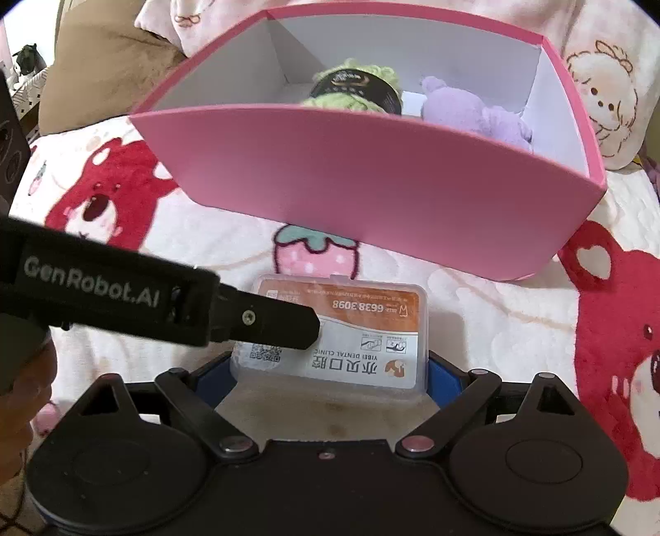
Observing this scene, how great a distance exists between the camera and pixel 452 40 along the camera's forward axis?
0.196m

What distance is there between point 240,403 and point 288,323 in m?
0.082

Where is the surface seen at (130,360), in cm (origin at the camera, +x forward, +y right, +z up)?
(18.8, -14.3, -5.5)

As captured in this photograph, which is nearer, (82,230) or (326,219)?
(326,219)

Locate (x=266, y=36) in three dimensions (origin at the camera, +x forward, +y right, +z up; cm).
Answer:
(24.7, -6.4, 26.8)

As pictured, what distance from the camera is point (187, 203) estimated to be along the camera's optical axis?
25.3 centimetres

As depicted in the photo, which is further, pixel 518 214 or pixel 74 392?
pixel 74 392

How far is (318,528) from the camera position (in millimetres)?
37

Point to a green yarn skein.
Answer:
[351,93]

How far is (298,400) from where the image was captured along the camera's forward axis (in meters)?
0.166

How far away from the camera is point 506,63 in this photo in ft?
0.623

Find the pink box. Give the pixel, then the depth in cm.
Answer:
[371,185], 15.2 cm

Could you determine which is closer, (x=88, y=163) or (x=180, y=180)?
(x=180, y=180)

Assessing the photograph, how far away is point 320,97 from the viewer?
0.179m

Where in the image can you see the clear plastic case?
[342, 330]

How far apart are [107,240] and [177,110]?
17.4cm

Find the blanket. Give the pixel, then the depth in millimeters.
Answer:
[474, 297], 181 millimeters

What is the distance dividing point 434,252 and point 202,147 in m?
0.162

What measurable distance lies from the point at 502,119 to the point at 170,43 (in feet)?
1.363

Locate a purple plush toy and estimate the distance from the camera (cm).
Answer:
(474, 111), 20.4 cm

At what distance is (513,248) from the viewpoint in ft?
0.475

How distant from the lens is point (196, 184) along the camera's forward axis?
21.8 centimetres
